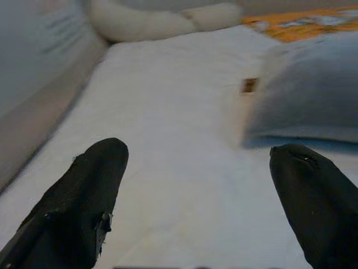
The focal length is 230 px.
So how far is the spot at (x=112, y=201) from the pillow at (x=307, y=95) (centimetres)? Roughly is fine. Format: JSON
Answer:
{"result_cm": 32}
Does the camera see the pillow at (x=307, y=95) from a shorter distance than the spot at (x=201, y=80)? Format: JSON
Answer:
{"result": true}
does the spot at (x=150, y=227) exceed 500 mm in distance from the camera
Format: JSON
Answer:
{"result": false}
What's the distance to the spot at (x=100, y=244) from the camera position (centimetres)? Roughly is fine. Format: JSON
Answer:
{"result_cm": 7}
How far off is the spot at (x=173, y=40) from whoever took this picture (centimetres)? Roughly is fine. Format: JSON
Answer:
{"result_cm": 101}
